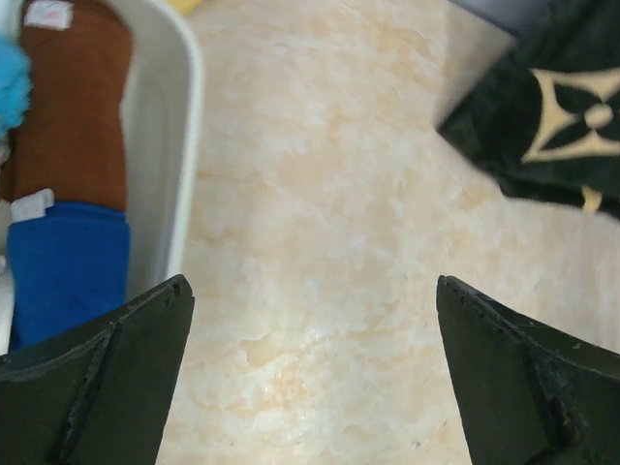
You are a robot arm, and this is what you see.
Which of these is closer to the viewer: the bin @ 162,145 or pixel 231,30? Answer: the bin @ 162,145
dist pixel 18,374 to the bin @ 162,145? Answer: 12.0 inches
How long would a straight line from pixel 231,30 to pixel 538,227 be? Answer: 17.7 inches
